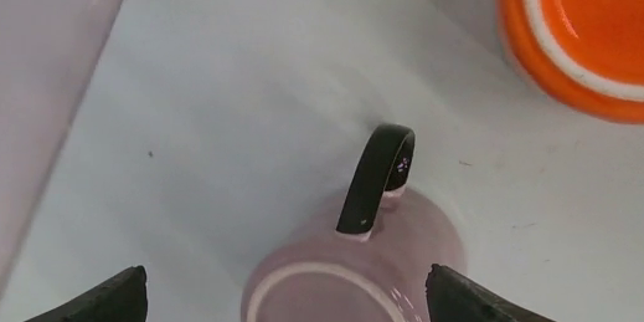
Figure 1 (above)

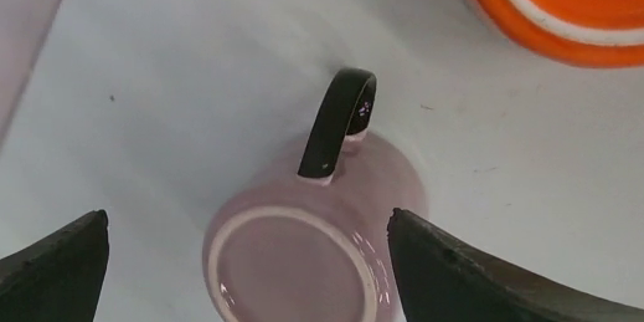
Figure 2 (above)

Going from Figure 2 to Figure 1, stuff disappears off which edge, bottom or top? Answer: Bottom
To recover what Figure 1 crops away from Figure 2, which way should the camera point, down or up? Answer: Down
